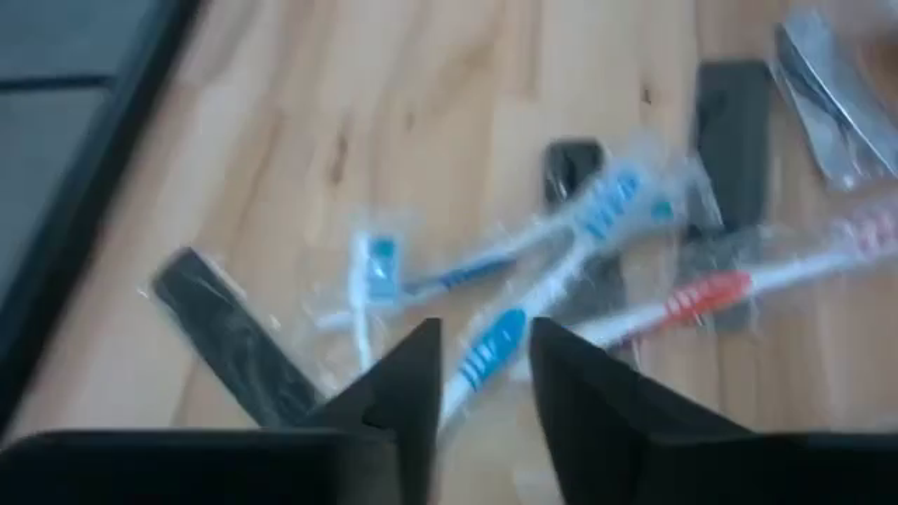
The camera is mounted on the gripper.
If a person looks straight into the lens, is the blue-and-white wrapped toothbrush at pixel (494, 341) on their left side relative to the red-and-white toothbrush at pixel (702, 295)?

no

To push the red-and-white toothbrush at pixel (702, 295) away from the blue-and-white wrapped toothbrush at pixel (494, 341), should I put my hand on the right or left side of the red-and-white toothbrush at pixel (702, 295), as seen from the camera?

left

